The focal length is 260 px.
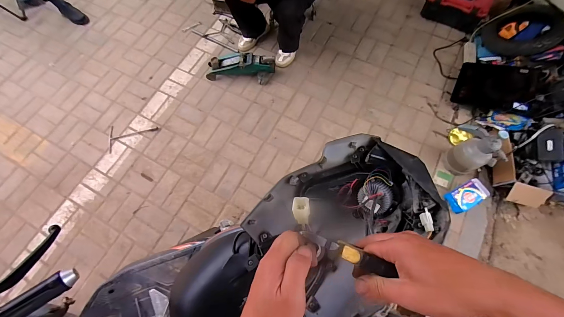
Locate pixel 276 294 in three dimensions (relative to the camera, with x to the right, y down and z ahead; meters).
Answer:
(-0.005, 0.128, 0.241)

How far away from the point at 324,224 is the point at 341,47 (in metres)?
1.393

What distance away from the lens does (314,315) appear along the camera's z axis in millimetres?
457

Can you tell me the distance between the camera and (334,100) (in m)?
1.503

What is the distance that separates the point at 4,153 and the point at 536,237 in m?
2.727

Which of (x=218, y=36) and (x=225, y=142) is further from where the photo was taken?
(x=218, y=36)

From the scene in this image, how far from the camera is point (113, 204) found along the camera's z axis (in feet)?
4.225

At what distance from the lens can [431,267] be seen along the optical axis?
0.232 metres

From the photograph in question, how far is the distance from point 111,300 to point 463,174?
161.9cm

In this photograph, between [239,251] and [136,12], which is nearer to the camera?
[239,251]

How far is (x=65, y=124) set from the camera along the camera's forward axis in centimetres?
142.4

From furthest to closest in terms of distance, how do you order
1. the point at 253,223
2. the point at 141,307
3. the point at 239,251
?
the point at 141,307
the point at 239,251
the point at 253,223

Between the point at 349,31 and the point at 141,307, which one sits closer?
the point at 141,307

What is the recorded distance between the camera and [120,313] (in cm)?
86.6

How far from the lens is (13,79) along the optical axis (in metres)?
1.511

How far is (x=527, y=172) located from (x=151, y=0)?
245.6 cm

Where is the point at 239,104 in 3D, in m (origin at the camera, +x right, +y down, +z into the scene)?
(-0.251, -0.318, 1.499)

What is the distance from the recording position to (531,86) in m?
1.374

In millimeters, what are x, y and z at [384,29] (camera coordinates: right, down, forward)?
(673, -850, 1676)

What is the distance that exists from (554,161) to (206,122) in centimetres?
179.4

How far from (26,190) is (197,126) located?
0.876 metres

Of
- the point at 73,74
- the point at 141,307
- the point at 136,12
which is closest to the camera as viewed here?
the point at 141,307

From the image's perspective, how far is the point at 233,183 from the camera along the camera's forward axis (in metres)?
1.353
